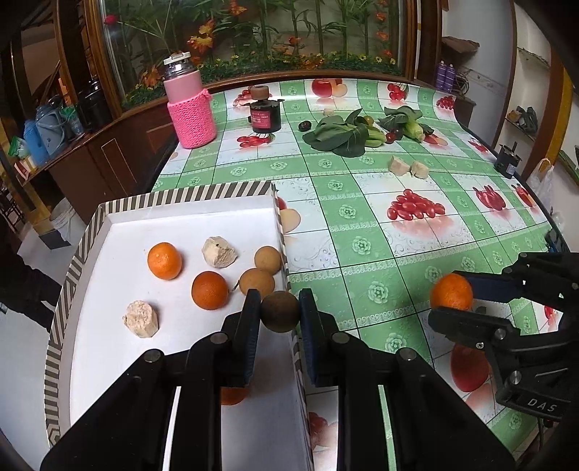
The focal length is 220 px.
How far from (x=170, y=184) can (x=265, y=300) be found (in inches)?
10.87

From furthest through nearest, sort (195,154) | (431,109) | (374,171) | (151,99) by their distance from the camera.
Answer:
(151,99) → (431,109) → (195,154) → (374,171)

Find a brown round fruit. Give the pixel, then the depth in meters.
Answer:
[280, 311], 0.107 meters

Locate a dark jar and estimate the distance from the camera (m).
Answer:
(266,113), 0.359 m

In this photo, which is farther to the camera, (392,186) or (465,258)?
(392,186)

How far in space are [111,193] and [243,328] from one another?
4.837 ft

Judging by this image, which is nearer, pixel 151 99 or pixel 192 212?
pixel 192 212

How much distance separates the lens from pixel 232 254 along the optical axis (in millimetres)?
197

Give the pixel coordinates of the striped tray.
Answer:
(75,268)

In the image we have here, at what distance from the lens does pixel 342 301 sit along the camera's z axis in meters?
0.179

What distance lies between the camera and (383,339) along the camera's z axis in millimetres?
151

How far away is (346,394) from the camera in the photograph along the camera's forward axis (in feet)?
0.171

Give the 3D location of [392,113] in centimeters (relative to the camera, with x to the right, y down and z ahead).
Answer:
(24.5, -26.6, 38.1)

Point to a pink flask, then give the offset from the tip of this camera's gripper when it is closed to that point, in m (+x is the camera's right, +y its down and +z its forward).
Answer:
(190,105), offset (-0.150, -0.260, 0.181)

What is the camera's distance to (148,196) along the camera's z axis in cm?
22.0

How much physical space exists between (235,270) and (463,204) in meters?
0.322

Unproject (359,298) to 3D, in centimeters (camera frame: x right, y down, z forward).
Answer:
(6.9, 5.2, 17.8)

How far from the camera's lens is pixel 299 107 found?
46.2 cm

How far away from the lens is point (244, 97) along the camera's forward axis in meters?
0.461

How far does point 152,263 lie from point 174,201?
8.5cm

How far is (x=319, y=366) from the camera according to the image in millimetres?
69
